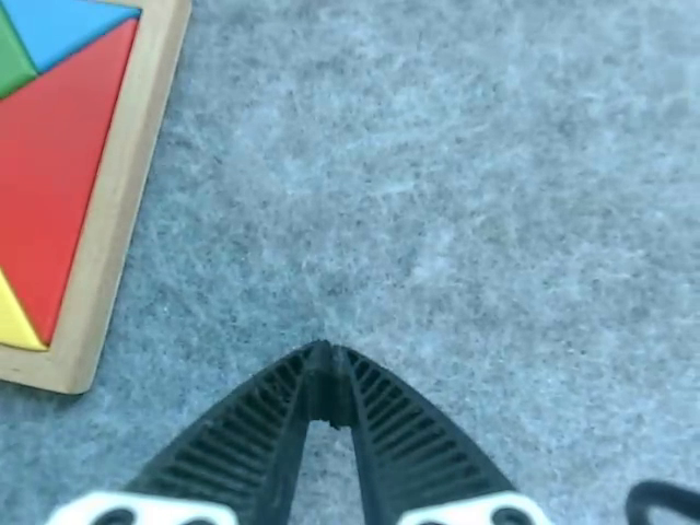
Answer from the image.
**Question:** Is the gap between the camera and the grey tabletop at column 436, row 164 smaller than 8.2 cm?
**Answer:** No.

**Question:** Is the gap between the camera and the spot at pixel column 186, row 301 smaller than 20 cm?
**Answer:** Yes.

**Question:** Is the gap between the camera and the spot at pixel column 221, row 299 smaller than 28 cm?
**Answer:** Yes.

